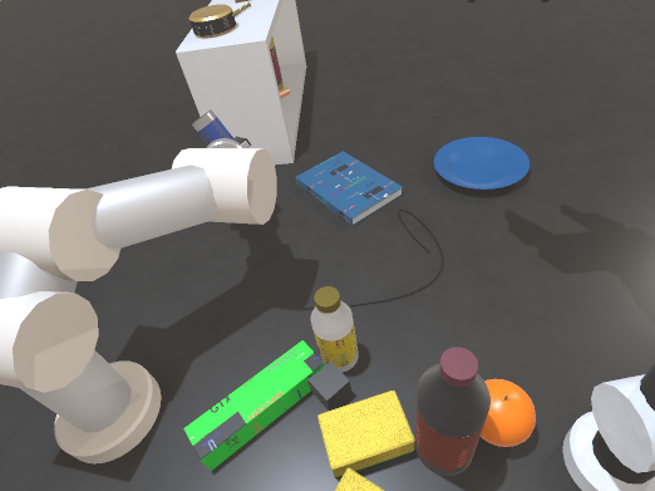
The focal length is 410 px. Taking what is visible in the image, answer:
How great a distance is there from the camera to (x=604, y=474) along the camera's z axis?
40.7 cm

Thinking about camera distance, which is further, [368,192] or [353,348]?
[368,192]

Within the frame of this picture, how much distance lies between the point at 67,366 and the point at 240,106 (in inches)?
23.26

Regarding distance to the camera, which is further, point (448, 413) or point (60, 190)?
point (60, 190)

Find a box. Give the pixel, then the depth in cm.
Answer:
[254, 406], 50.1 cm

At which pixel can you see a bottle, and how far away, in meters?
(334,329), 0.491 meters

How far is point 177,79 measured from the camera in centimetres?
137.1

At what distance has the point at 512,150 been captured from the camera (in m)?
0.828

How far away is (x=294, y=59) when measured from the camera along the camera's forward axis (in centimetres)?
127.1

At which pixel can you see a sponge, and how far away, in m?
(367,433), 0.461 m

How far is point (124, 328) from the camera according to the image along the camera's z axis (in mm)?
664

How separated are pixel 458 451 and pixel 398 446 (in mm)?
73

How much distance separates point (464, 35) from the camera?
1.303 meters

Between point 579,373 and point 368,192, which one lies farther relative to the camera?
point 368,192

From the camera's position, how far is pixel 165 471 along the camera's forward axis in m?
0.499

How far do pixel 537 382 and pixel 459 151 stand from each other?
0.504 metres

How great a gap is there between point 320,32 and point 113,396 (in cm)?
140.1

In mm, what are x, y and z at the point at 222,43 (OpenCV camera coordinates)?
(-193, -373, 770)

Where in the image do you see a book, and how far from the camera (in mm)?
(349, 187), 813 mm

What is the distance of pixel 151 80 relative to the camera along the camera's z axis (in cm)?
139.5

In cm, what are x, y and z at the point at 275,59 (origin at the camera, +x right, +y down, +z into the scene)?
(-13.8, -49.4, 111.1)
